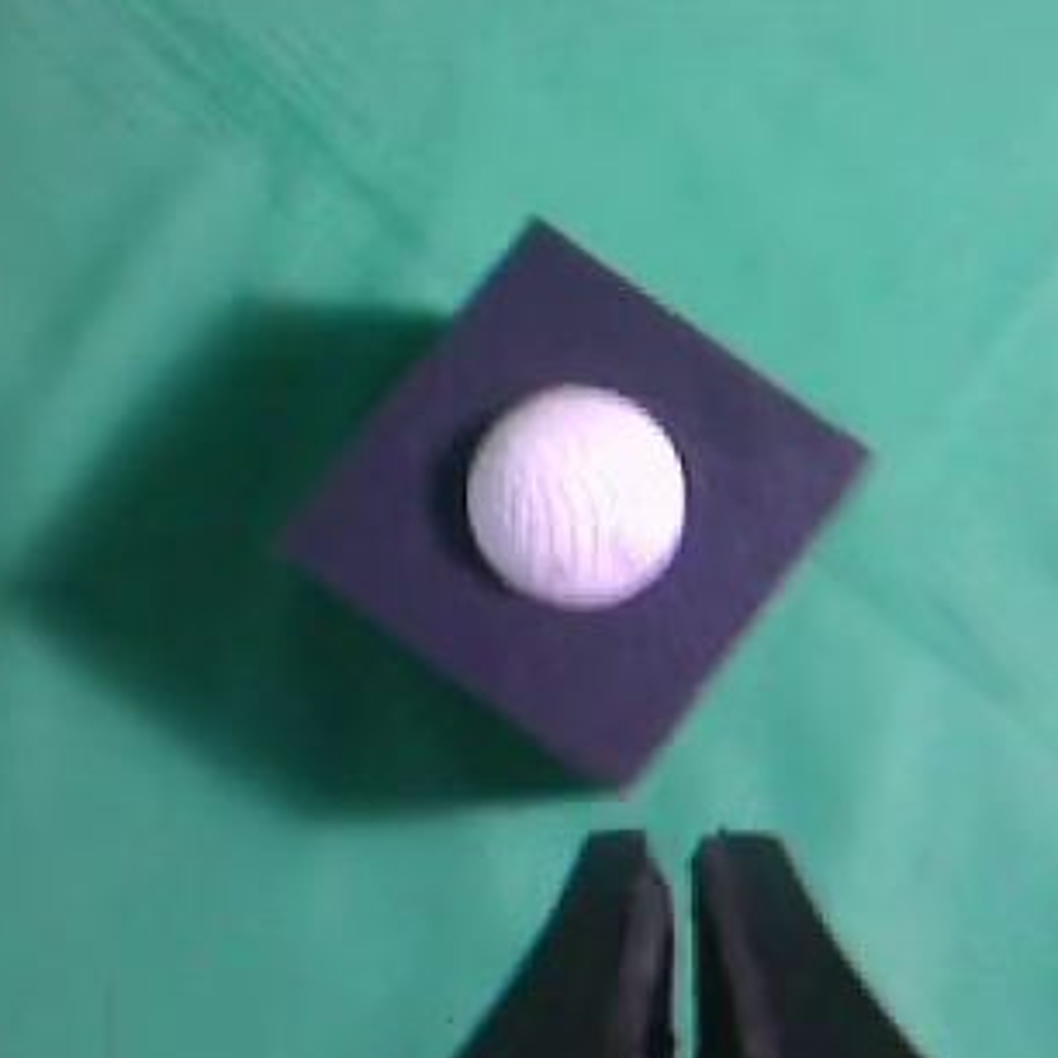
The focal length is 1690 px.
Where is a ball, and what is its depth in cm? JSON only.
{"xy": [572, 492], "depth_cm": 30.7}
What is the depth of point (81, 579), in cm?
39.8
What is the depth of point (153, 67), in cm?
42.4
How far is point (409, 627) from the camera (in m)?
0.32
